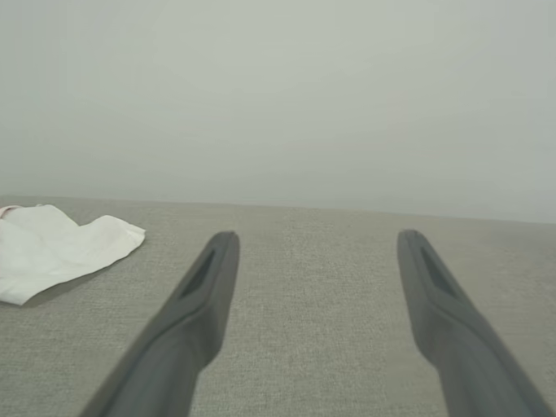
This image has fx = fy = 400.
- the point at (99, 2) depth estimate: 22.3 inches
- the point at (138, 261) z distance from camera: 14.0 inches
- the point at (378, 46) depth estimate: 23.5 inches
- the point at (207, 87) → the point at (378, 46) length: 10.5 inches
- less depth (the point at (108, 204) vs the point at (166, 329)): The point at (166, 329)
- Distance (the point at (108, 204), the point at (138, 261)): 5.8 inches
- the point at (396, 148) z-depth: 26.3 inches
- range to the point at (207, 87): 24.3 inches
